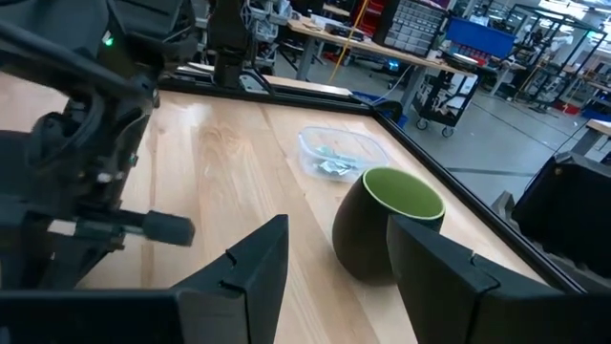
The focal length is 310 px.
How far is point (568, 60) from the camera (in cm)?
447.3
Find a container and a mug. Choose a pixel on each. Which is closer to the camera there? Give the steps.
Container: at (342, 157), depth ~ 49.6 cm
Mug: at (387, 192), depth ~ 33.5 cm
Depths: 33.5 < 49.6
Answer: mug
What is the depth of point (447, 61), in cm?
278.4
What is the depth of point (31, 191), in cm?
17.1
